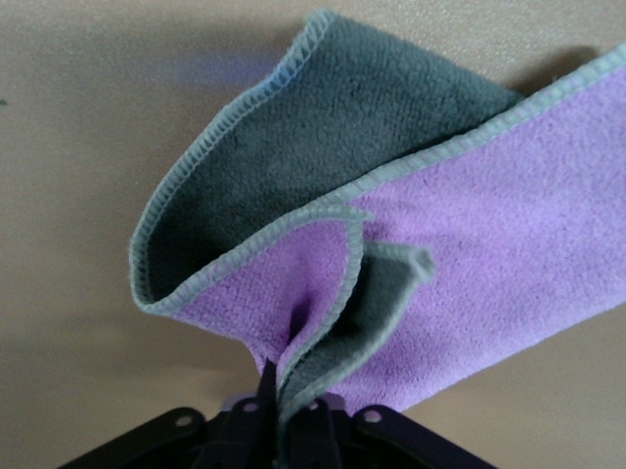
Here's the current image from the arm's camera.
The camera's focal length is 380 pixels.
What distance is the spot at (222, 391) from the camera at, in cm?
approximately 17.3 cm
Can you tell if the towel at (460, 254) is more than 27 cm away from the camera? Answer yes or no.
no
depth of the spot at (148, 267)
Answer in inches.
approximately 5.2 in
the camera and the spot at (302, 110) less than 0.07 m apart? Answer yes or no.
no
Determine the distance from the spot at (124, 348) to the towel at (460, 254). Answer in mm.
approximately 144 mm
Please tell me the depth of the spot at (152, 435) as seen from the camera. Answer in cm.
approximately 10.2 cm
